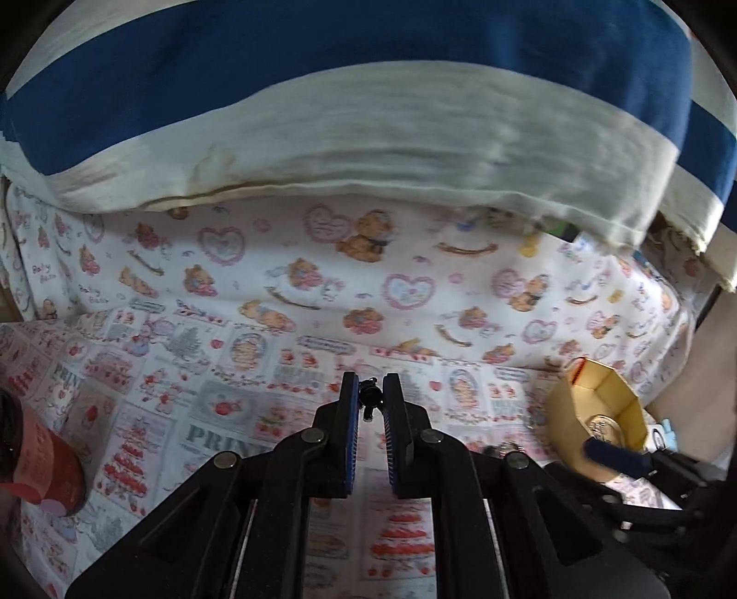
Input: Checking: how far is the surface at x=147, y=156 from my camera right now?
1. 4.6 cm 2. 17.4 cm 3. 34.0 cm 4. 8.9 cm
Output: 4
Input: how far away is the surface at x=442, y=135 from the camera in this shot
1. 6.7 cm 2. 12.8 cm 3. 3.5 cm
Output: 1
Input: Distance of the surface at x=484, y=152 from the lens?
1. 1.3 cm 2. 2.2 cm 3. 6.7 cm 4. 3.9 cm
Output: 3
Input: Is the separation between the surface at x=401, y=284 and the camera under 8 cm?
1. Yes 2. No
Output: 2
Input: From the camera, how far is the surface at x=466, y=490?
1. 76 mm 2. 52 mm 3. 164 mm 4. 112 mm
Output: 2
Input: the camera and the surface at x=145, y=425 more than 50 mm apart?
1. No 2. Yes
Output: 2
